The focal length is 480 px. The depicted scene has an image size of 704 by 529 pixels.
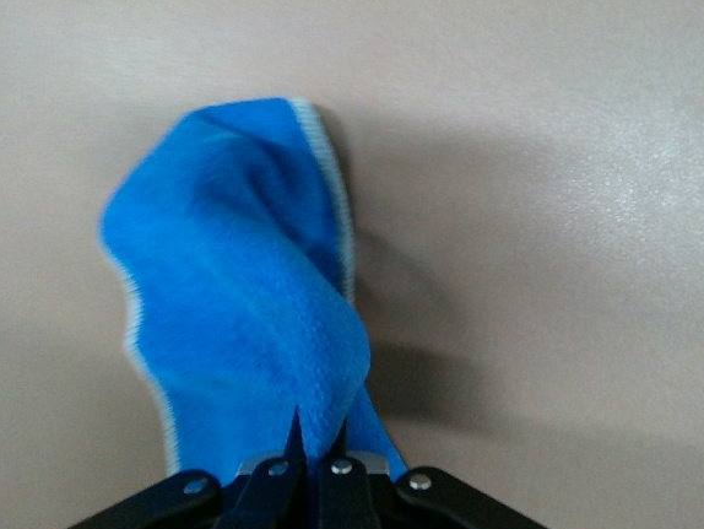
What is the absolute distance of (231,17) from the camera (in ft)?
0.553

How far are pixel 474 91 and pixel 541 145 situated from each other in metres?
0.028

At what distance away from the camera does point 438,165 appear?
0.159 metres

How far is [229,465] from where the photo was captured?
0.591 ft

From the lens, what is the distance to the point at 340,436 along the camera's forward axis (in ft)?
0.439

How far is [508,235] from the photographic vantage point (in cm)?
15.7

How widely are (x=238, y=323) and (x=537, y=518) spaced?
0.129 meters

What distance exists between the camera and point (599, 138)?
0.144 meters

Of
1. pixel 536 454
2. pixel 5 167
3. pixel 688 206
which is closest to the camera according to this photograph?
pixel 688 206

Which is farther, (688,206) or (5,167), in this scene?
(5,167)

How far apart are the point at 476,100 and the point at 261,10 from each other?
82 millimetres

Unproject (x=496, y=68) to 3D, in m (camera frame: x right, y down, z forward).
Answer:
(0.046, -0.062, 0.148)

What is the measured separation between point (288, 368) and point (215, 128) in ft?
0.280

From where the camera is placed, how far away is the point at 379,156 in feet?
0.536

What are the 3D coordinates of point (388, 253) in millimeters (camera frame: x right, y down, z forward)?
(13, -4, 169)

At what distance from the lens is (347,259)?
16.7cm

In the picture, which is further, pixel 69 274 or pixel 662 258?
pixel 69 274

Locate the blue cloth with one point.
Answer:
[242,290]
